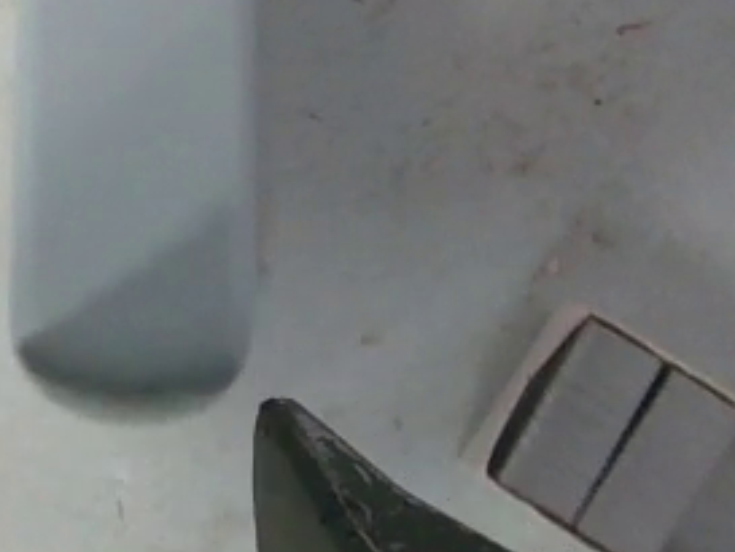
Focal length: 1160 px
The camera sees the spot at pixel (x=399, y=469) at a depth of 0.18 metres.
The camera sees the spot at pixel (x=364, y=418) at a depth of 0.18 metres.
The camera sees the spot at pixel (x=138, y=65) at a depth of 0.13 metres.
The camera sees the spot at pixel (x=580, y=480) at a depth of 0.17 metres.
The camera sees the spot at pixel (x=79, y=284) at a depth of 0.13 metres.
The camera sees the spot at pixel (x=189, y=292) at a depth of 0.13 metres.
